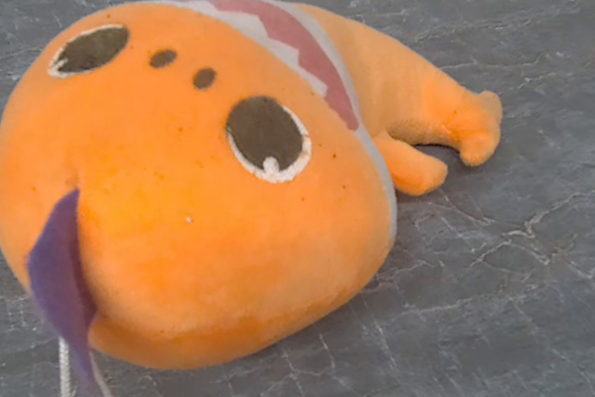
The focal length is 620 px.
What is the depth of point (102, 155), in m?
0.146
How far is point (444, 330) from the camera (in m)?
0.226
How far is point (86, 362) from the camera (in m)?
0.137
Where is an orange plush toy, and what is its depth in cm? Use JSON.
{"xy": [193, 193], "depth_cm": 14.7}
